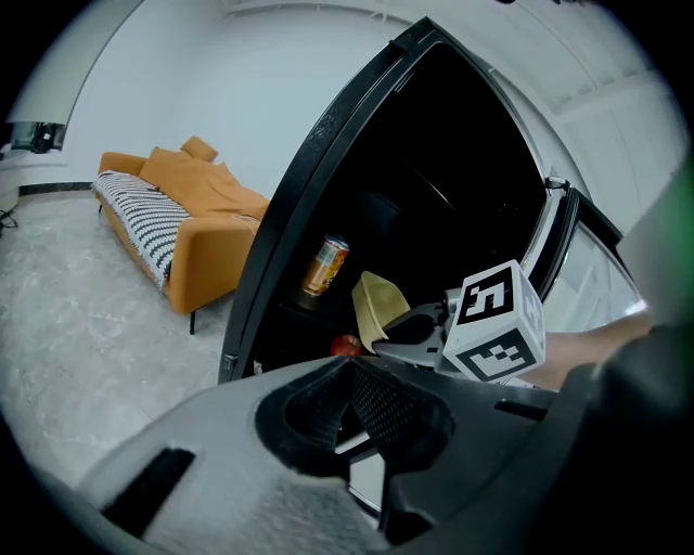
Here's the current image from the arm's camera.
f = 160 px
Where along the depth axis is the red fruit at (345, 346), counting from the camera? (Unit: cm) Looks like 35.3 centimeters.
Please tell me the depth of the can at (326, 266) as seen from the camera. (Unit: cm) It's about 28.8 centimeters away.
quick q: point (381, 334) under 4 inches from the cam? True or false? false
